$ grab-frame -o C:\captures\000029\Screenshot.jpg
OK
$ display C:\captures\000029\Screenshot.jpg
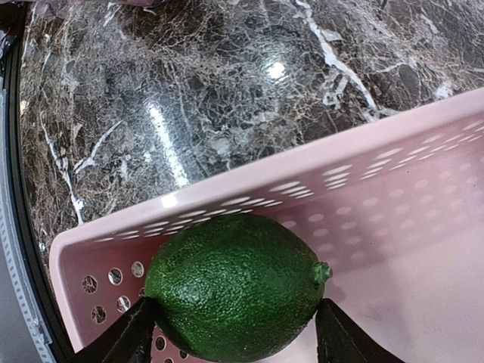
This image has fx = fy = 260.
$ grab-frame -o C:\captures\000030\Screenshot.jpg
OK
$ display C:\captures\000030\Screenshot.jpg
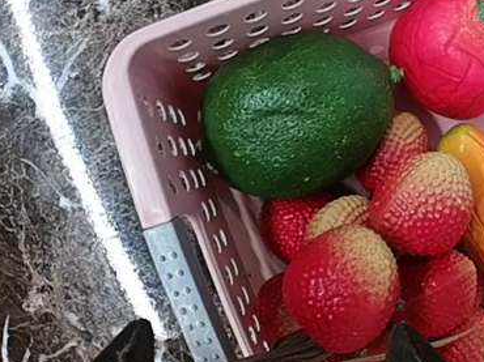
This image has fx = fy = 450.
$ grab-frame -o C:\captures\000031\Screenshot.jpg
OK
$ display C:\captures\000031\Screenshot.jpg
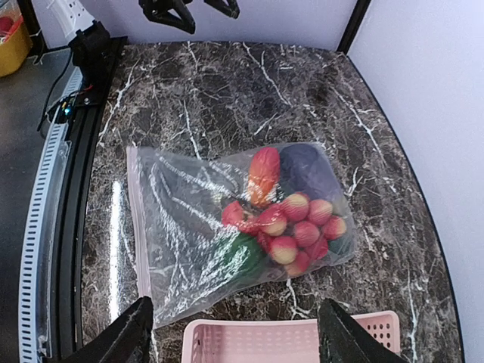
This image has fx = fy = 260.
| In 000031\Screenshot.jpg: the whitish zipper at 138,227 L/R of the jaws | left |
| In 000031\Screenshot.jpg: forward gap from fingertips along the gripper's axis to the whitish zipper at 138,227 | 26cm |
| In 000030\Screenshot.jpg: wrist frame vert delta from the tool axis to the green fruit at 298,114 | up 2cm |
